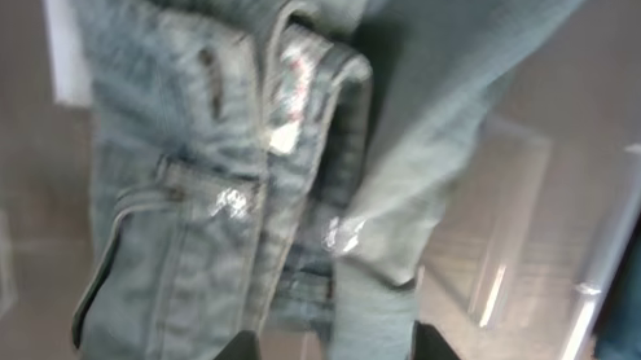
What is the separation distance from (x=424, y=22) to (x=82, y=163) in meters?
0.21

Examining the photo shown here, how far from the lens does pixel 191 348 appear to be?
210mm

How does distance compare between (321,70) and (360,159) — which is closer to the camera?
(321,70)

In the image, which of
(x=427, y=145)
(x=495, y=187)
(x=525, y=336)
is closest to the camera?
(x=427, y=145)

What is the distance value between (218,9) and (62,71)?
119mm

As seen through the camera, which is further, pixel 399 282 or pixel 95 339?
pixel 95 339

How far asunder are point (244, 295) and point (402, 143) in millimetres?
105

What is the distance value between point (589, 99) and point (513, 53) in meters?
0.13

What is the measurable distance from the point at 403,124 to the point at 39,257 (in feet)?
0.82

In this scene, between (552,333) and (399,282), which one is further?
(552,333)

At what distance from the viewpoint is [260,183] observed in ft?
0.63

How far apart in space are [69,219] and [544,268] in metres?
0.32

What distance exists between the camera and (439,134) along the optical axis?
0.18 meters

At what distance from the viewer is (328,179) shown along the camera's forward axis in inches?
8.02

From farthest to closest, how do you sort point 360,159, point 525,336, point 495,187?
point 525,336 > point 495,187 > point 360,159

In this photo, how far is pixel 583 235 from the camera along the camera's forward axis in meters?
0.29

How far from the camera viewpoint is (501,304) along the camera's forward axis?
0.983 feet

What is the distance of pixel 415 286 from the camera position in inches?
7.69

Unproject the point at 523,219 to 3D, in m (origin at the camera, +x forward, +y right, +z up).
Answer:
(0.282, 0.137, -0.027)

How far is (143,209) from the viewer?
0.20 meters

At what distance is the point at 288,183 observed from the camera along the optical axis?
0.635ft

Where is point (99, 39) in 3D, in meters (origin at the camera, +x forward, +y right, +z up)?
(0.206, -0.108, 0.068)

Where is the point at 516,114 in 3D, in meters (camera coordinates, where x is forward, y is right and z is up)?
(0.263, 0.121, 0.040)
